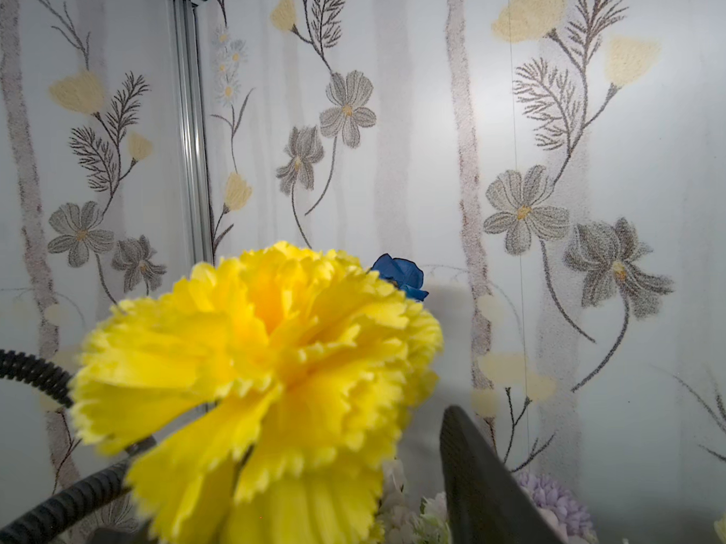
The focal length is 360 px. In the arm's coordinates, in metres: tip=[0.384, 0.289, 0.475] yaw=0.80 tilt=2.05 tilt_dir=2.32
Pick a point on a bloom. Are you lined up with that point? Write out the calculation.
Bloom: pixel (263, 387)
Where the gripper would land if lowered vertically: (341, 433)
Offset right in the image ≈ -0.014 m
Offset up in the image ≈ -0.024 m, after correcting for the viewing angle (in raw pixels, the point is above the landing spot)
Image right, in the arm's axes = (cos(yaw), sin(yaw)) = (cos(0.80), sin(0.80)) = (0.697, 0.717)
Image up, in the arm's axes = (-sin(yaw), cos(yaw)) = (-0.717, 0.697)
Move = offset right * image right + offset up * image up = -0.014 * (0.697, 0.717) + (-0.024) * (-0.717, 0.697) = (0.007, -0.027) m
New position = tip + move = (0.384, 0.289) + (0.007, -0.027) = (0.391, 0.262) m
Distance to move = sqrt(0.007^2 + (-0.027)^2) = 0.028 m
Lined up (within 0.02 m)? 0.028 >= 0.02, so no
